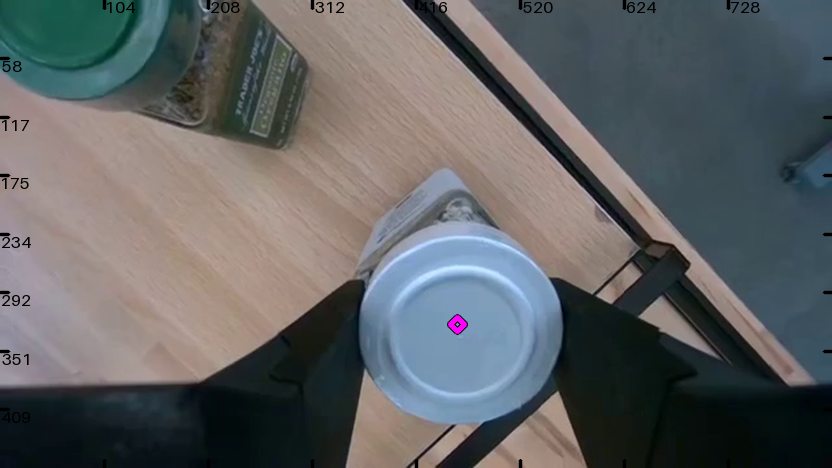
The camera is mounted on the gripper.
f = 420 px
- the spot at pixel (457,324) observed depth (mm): 88
